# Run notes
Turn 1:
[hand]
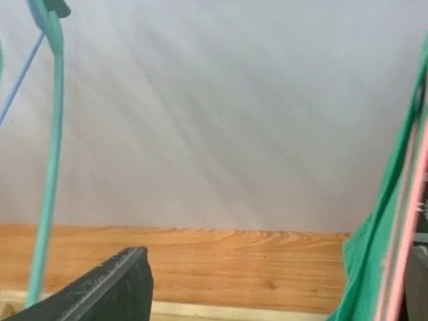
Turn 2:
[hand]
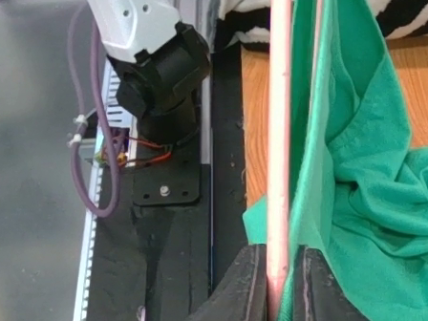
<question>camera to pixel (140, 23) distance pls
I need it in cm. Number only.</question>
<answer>55.4</answer>
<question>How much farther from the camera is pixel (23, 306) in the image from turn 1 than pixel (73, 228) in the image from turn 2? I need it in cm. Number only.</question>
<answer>11.2</answer>
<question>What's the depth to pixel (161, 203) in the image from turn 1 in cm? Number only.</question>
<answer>83.9</answer>
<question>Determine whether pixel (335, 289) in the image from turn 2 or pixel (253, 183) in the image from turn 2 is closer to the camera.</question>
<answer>pixel (335, 289) in the image from turn 2</answer>
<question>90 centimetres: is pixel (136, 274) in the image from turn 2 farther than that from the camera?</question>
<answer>nope</answer>
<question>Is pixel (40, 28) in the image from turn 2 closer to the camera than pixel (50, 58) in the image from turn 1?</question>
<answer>nope</answer>
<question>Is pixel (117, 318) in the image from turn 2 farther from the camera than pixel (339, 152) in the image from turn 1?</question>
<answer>nope</answer>
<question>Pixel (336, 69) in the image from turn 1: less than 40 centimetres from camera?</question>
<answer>nope</answer>
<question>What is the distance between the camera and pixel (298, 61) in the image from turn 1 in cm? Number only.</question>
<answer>64.1</answer>
